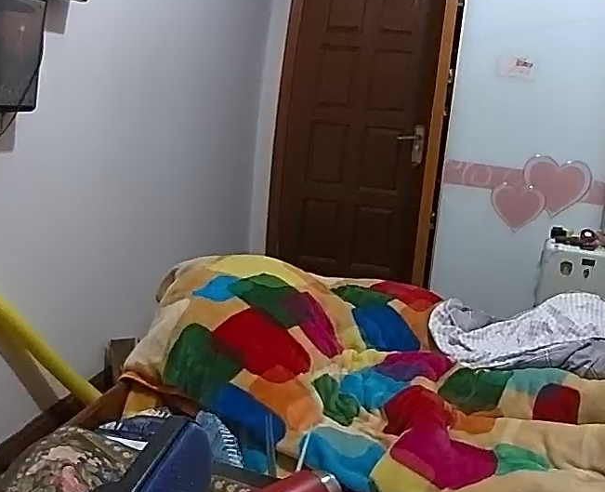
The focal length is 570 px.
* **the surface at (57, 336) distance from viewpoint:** 169 centimeters
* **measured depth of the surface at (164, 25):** 205 centimeters
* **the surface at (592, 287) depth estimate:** 188 centimeters
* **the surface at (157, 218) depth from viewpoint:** 226 centimeters
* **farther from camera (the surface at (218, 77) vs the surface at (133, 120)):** the surface at (218, 77)
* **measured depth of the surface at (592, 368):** 94 centimeters
